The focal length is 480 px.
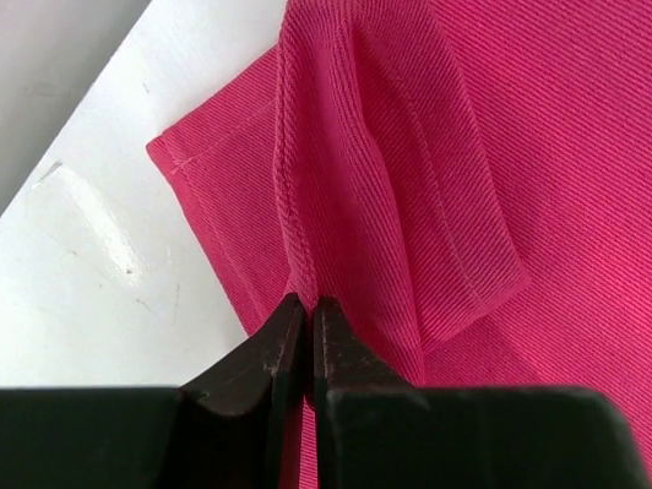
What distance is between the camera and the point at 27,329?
0.953 ft

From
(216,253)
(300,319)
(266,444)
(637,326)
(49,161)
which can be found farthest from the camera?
(49,161)

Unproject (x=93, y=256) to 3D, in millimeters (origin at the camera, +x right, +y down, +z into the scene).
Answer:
(-120, 6, 248)

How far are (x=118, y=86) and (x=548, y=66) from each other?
174 millimetres

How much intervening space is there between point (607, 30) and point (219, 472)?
150mm

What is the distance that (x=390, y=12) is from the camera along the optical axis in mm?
139

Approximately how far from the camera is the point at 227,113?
7.40 inches

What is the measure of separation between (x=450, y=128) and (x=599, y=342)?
0.276 feet

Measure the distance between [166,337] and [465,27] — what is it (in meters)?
0.192

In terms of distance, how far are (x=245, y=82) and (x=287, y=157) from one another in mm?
58

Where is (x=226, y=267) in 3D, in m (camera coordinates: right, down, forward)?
(-0.043, 0.010, 0.206)

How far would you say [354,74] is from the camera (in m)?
0.138

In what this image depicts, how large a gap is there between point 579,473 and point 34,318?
319mm

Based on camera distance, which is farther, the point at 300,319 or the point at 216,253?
the point at 216,253

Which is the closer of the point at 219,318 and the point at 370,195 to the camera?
the point at 370,195

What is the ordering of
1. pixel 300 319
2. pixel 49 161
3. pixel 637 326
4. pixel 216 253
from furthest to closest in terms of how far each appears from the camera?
pixel 49 161, pixel 216 253, pixel 637 326, pixel 300 319

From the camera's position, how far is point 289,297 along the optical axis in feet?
0.455

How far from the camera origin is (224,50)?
0.611ft

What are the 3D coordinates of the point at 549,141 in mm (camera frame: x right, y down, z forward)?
(68, -31, 146)

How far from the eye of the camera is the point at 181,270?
0.224 m

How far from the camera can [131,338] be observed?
25.2 cm

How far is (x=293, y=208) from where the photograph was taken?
139 millimetres

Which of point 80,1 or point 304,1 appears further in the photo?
point 80,1
